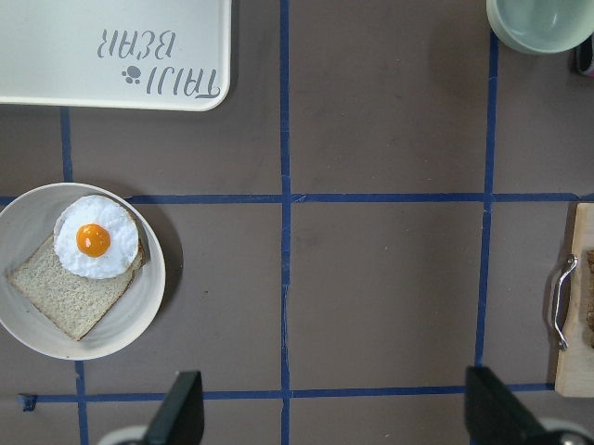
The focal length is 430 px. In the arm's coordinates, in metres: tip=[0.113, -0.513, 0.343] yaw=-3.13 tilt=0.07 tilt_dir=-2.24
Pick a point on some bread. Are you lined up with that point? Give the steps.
Bread: pixel (72, 300)
Where the gripper would land: (297, 255)
Error right in the image ≈ -0.254 m
Error up in the image ≈ -0.041 m
Image right, in the arm's axes = (cos(yaw), sin(yaw)) = (cos(-3.13), sin(-3.13)) = (-1.000, -0.012)
Image up, in the arm's axes = (-sin(yaw), cos(yaw)) = (0.012, -1.000)
Move = error right * image right + error up * image up = -0.254 * (-1.000, -0.012) + (-0.041) * (0.012, -1.000) = (0.254, 0.044) m
Target = tip + move = (0.113, -0.513) + (0.254, 0.044) = (0.367, -0.469) m
Length of the move = sqrt(0.254^2 + 0.044^2) = 0.258 m
Lined up (within 0.02 m)? 0.258 >= 0.02, so no
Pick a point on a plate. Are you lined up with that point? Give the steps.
Plate: pixel (28, 220)
Where the gripper would land: (297, 255)
Error right in the image ≈ -0.297 m
Error up in the image ≈ 0.050 m
Image right, in the arm's axes = (cos(yaw), sin(yaw)) = (cos(-3.13), sin(-3.13)) = (-1.000, -0.012)
Image up, in the arm's axes = (-sin(yaw), cos(yaw)) = (0.012, -1.000)
Move = error right * image right + error up * image up = -0.297 * (-1.000, -0.012) + 0.050 * (0.012, -1.000) = (0.298, -0.046) m
Target = tip + move = (0.113, -0.513) + (0.298, -0.046) = (0.411, -0.559) m
Length of the move = sqrt(0.298^2 + (-0.046)^2) = 0.302 m
Lined up (within 0.02 m)? 0.302 >= 0.02, so no
